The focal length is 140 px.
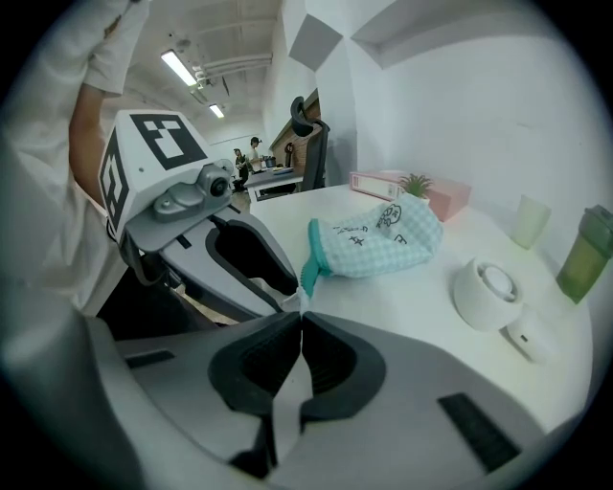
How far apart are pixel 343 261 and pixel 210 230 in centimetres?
12.9

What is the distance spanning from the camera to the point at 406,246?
150 millimetres

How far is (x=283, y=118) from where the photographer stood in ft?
6.622

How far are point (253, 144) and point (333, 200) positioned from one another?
4.385m

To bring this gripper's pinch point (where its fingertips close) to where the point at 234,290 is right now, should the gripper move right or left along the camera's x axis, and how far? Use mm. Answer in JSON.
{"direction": "left", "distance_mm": 43}

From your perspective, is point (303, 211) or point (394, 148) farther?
point (394, 148)

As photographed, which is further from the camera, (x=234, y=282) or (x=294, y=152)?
(x=294, y=152)

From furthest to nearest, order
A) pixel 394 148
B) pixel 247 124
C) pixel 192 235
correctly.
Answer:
pixel 247 124
pixel 394 148
pixel 192 235

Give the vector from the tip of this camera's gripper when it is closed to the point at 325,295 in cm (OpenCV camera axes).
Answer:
(2.6, 0.2, 3.6)

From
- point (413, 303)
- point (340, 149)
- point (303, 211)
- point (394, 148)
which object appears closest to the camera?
point (413, 303)

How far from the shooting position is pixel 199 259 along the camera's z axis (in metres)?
0.086

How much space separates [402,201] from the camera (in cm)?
16.5

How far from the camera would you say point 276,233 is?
0.876ft

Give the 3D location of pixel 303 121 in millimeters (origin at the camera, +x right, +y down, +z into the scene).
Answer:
(-18, -574, 568)

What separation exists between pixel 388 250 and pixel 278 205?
33.4 cm

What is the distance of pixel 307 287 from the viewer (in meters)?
0.133

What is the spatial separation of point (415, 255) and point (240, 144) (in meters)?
4.996

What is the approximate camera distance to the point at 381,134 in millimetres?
544

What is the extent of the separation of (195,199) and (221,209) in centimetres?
3.3

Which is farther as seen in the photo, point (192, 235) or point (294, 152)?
point (294, 152)

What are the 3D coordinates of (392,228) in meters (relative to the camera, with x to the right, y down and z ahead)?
(0.109, -0.017, 0.169)

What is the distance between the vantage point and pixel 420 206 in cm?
14.2

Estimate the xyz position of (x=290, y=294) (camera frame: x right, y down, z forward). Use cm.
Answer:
(-1.7, 5.4, 14.2)

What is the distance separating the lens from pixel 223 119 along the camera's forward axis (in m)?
3.117

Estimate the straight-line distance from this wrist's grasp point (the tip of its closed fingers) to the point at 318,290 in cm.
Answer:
4.6

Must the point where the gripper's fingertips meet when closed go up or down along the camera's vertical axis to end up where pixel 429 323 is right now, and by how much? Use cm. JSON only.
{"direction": "down", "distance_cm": 2.1}

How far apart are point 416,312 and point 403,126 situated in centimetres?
74.6
